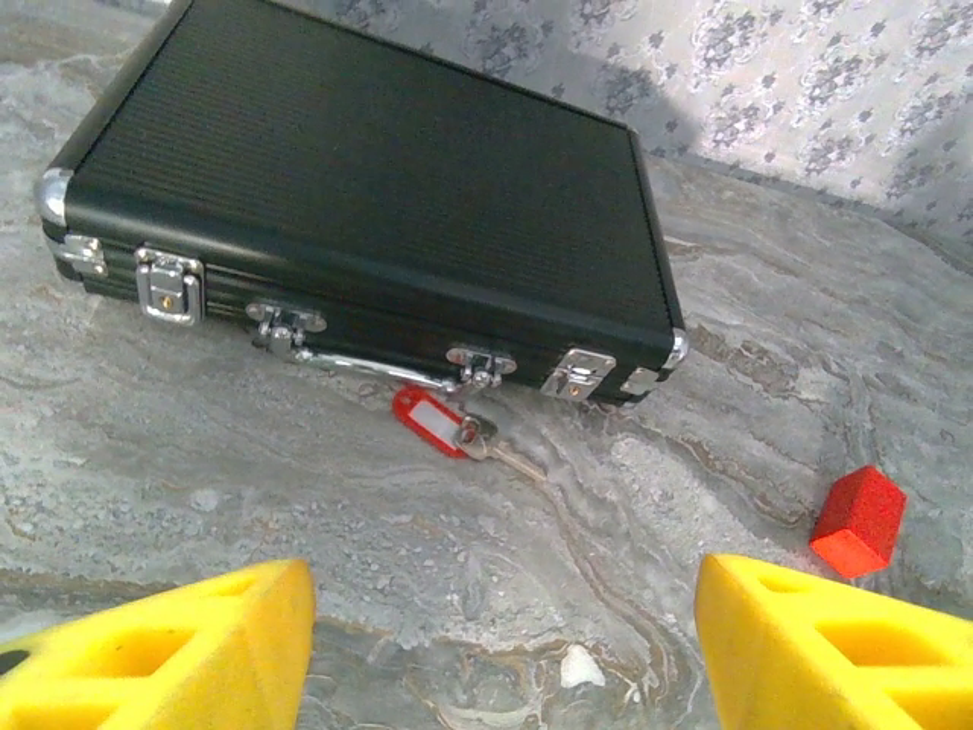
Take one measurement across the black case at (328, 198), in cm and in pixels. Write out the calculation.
Actual span ≈ 29.2 cm
Opposite edges: (86, 117), (682, 318)
Span in the image = sqrt((682 - 86)^2 + (318 - 117)^2) = 629 px
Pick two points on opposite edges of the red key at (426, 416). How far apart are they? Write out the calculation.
Actual span ≈ 3.8 cm
Opposite edges: (396, 394), (455, 437)
Span in the image = sqrt((455 - 396)^2 + (437 - 394)^2) = 73 px
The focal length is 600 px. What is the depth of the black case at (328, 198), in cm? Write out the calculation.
Depth = focal length * actual span / span in the image = 600 * 29.2 / 629 = 27.9 cm
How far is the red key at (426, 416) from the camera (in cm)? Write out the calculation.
Depth = focal length * actual span / span in the image = 600 * 3.8 / 73 = 31.2 cm
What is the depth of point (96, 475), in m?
0.241
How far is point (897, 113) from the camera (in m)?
0.557
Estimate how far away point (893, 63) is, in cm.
51.5
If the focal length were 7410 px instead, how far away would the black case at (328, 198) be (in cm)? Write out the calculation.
Depth = focal length * actual span / span in the image = 7410 * 29.2 / 629 = 344.0 cm
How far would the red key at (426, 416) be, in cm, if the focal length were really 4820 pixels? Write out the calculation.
Depth = focal length * actual span / span in the image = 4820 * 3.8 / 73 = 250.9 cm
